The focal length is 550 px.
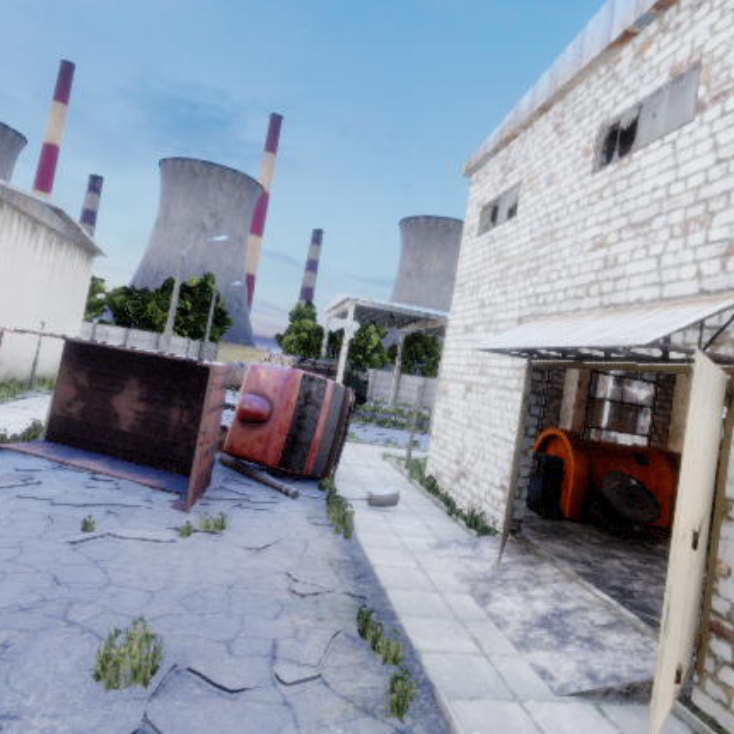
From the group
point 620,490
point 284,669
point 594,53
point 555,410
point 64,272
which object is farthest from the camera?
point 64,272

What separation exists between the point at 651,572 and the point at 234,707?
8.93m

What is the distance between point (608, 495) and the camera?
45.5 feet

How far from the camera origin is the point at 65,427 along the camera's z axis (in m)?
15.7

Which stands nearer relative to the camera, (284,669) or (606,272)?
(284,669)

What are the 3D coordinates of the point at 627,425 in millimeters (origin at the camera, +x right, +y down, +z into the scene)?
(33778, 7435, 70071)

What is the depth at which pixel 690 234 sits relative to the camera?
8.27 m

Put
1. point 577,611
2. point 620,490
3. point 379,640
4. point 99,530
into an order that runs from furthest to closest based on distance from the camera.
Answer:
point 620,490, point 99,530, point 577,611, point 379,640

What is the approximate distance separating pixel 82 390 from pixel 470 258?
12.4 metres

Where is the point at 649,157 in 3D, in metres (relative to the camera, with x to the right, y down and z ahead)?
(5.11, -3.79, 9.50)

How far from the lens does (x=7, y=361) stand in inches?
1008

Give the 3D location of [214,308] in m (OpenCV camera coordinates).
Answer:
(-17.02, -6.78, 61.60)

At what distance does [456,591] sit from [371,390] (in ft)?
177

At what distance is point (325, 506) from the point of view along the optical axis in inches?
553

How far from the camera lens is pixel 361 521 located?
13171 mm

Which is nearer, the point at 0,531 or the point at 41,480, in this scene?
the point at 0,531

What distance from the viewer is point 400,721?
19.4 ft

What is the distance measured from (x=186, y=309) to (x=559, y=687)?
5136cm

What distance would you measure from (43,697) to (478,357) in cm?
1273

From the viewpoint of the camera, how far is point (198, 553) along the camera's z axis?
9627 mm

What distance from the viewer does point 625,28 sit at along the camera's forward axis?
10.3 m

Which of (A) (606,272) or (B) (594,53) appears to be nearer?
(A) (606,272)

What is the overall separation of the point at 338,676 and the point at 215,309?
185 feet
